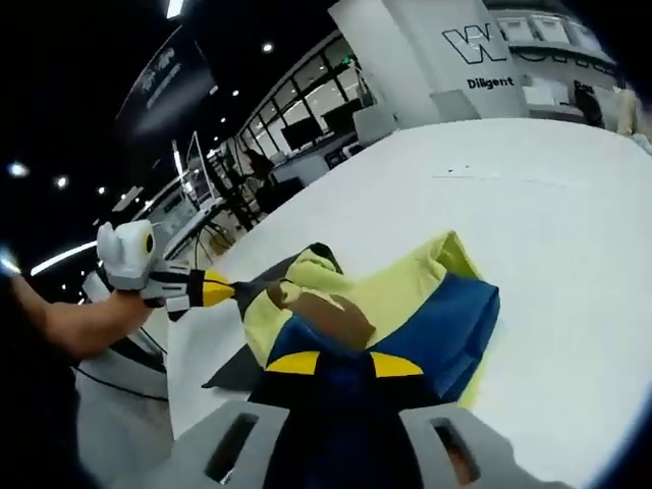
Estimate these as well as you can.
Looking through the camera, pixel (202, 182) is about 55.0 centimeters away.
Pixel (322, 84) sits 289.5 centimeters from the camera.
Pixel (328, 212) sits 41.2 centimeters from the camera.
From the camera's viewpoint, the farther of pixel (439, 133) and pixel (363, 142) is pixel (363, 142).
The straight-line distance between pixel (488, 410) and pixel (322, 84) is 421.6 centimeters.
